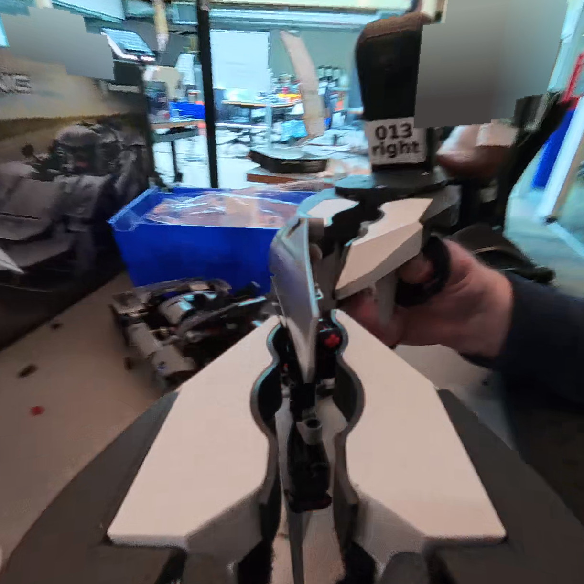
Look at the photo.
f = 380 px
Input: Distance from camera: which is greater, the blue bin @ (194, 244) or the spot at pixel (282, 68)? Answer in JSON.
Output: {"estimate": "spot at pixel (282, 68)"}
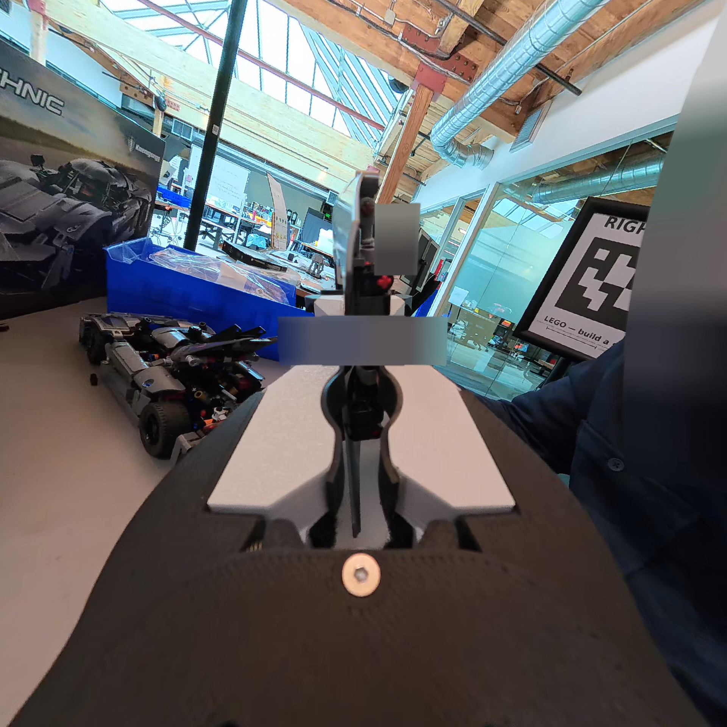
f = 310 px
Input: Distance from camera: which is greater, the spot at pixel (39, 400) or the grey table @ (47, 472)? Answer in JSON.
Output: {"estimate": "spot at pixel (39, 400)"}
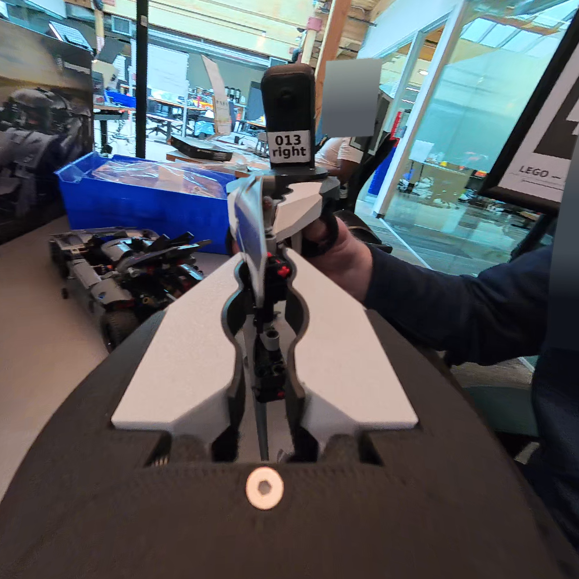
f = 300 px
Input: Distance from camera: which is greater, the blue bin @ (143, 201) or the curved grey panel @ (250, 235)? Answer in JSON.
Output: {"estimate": "blue bin"}
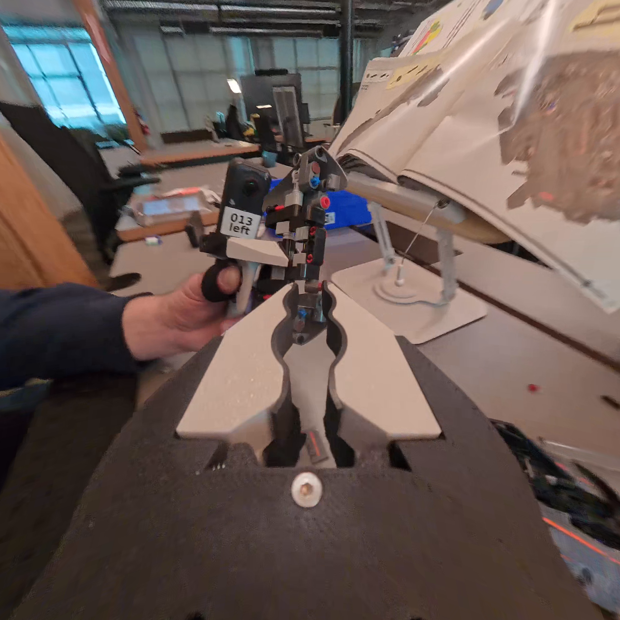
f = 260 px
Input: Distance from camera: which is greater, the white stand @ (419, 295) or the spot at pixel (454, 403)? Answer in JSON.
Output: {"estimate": "white stand @ (419, 295)"}
